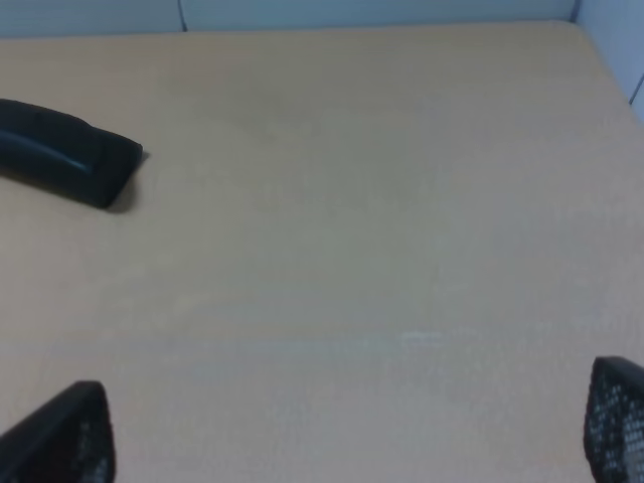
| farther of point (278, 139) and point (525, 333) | Point (278, 139) |
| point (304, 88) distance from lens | 61.9 cm |
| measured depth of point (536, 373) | 41.2 cm |
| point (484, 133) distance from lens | 57.7 cm |
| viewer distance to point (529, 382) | 40.8 cm |
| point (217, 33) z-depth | 68.1 cm |
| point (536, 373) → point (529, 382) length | 0.9 cm |
